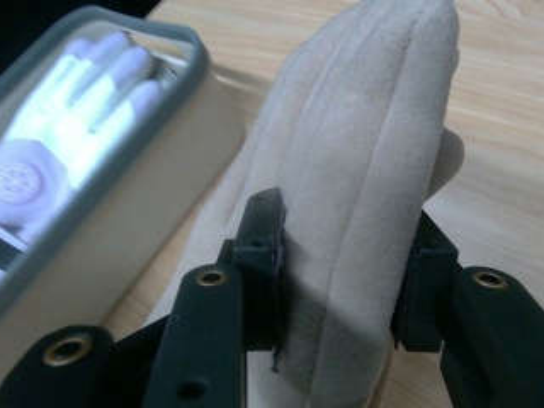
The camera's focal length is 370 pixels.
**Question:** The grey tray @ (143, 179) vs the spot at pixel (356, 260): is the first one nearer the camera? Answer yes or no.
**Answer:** No

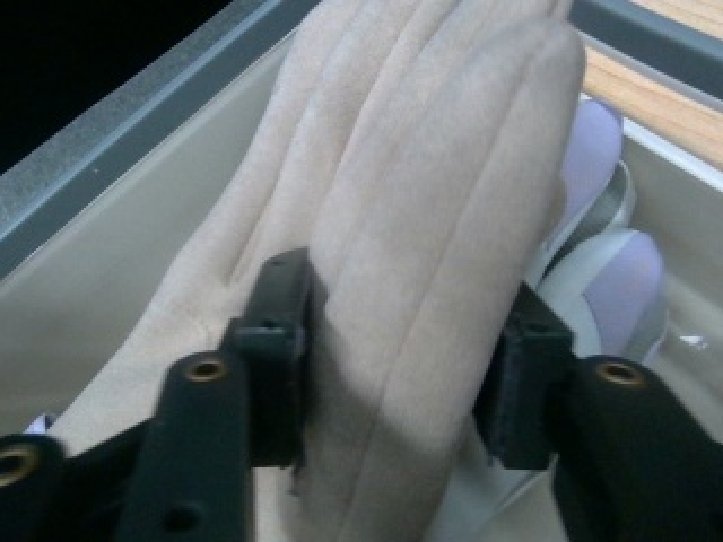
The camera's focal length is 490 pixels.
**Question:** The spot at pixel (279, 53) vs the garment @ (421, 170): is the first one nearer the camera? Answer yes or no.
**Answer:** No

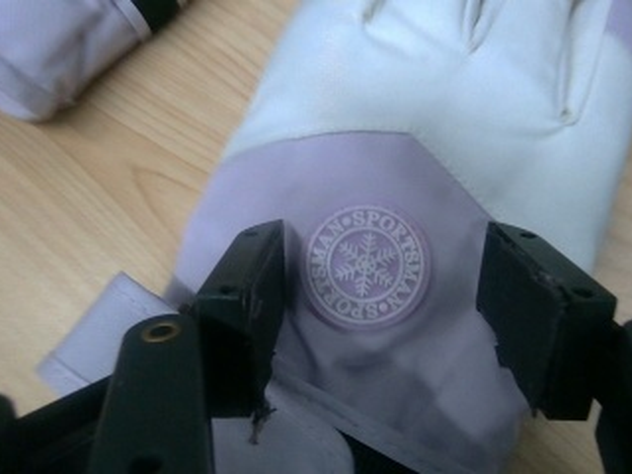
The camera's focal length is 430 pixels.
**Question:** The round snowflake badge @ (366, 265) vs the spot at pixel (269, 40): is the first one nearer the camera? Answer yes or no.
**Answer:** Yes

